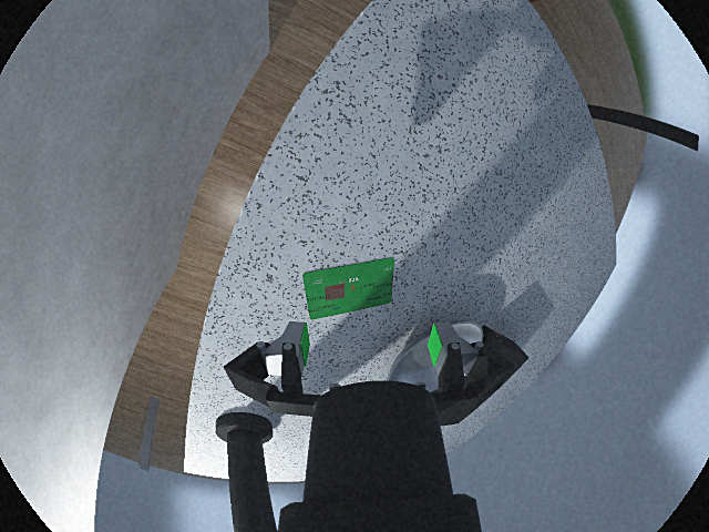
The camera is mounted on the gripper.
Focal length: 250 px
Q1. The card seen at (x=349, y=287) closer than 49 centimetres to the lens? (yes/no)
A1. Yes

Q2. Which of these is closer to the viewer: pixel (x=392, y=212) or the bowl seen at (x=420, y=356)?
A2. Pixel (x=392, y=212)

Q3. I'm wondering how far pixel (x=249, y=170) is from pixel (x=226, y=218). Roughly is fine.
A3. 25 centimetres

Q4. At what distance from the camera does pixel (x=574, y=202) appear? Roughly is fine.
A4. 29 centimetres

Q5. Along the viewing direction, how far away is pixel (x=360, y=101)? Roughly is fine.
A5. 16 centimetres

